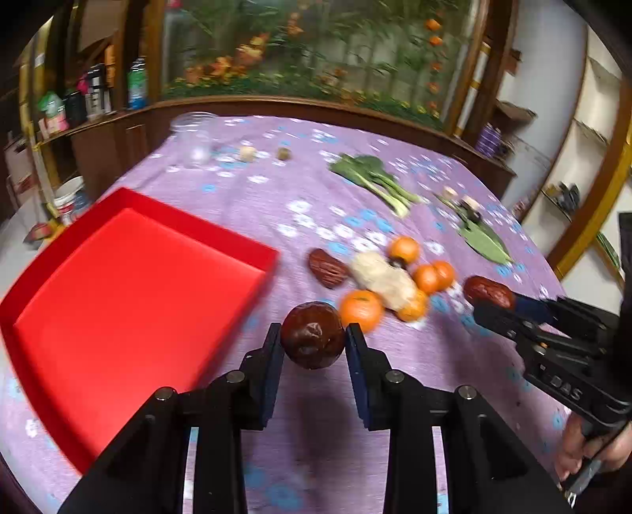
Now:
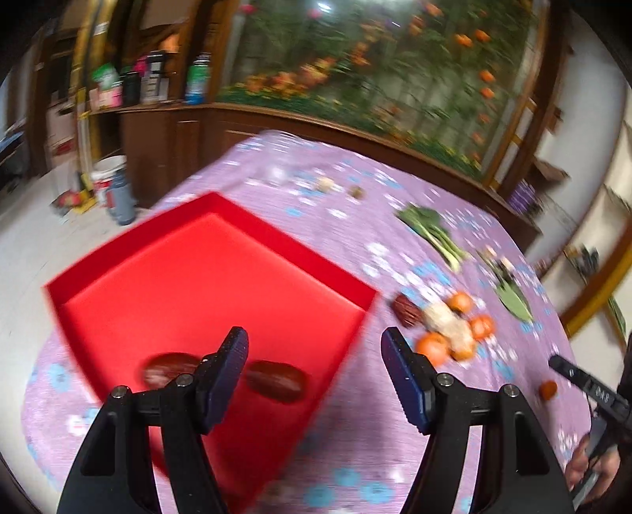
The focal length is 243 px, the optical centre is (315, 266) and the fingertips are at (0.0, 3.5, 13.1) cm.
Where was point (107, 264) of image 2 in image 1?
[41, 279]
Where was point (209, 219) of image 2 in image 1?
[124, 214]
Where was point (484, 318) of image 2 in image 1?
[438, 264]
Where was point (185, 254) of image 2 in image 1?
[100, 253]
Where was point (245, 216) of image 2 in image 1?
[151, 204]
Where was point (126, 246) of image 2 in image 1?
[53, 257]
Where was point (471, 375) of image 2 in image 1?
[427, 336]
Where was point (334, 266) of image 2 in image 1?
[231, 233]
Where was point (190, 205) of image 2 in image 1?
[102, 204]
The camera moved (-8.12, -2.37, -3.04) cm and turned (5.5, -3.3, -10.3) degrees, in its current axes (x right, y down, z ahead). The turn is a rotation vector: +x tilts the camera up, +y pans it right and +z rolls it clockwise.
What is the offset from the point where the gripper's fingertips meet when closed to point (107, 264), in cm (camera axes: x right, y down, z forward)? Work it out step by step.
Same point in image 1: (41, 279)
Lens distortion: too large to triangulate
Depth by eye ≈ 17.2 cm
Right of the camera ≈ -20.2 cm
Down from the camera ≈ -0.2 cm
Offset = (right, down, depth) − fingertips = (-20.2, -0.2, 17.2) − (0.0, 3.5, 13.1) = (-20.2, -3.7, 4.1) cm
Between the fingers? no
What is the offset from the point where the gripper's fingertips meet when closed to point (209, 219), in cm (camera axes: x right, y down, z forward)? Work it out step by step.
Same point in image 1: (124, 214)
Lens distortion: too large to triangulate
Depth by eye ≈ 28.3 cm
Right of the camera ≈ -13.4 cm
Down from the camera ≈ -6.0 cm
Offset = (right, down, depth) − fingertips = (-13.4, -6.0, 28.3) − (0.0, 3.5, 13.1) = (-13.4, -9.5, 15.2) cm
Between the fingers? no
